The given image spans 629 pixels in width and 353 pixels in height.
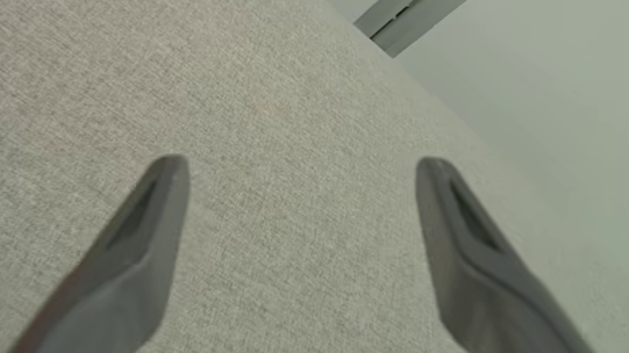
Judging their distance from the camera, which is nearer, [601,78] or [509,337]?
[509,337]

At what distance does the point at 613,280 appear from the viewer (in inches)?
19.53

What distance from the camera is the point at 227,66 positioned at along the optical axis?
26.6 centimetres

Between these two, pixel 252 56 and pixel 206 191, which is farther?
pixel 252 56

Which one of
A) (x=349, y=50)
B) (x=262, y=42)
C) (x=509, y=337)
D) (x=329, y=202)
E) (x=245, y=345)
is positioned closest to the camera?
(x=509, y=337)

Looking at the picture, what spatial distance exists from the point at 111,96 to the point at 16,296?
84 millimetres

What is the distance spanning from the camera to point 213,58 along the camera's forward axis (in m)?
0.262

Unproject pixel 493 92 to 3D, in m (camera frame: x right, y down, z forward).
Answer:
(0.239, -0.114, 0.767)

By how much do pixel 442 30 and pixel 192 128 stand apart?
55.5 cm

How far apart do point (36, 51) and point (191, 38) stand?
7.7 cm

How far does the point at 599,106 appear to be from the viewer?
0.765m

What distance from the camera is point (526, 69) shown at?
738 millimetres

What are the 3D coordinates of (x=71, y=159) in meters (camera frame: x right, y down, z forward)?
(-0.082, -0.006, 0.187)

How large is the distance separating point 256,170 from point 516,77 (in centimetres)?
59.6

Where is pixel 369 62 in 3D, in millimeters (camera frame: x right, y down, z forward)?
(38, -79, 390)

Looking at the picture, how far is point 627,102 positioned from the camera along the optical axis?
0.756 m

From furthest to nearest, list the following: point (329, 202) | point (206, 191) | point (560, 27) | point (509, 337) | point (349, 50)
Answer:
point (560, 27) → point (349, 50) → point (329, 202) → point (206, 191) → point (509, 337)

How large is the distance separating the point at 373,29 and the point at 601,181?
41.9 centimetres

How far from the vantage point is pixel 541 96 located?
76.4 centimetres

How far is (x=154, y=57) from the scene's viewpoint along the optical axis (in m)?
0.236

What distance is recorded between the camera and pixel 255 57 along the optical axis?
0.940 ft

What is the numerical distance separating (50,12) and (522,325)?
0.205 meters
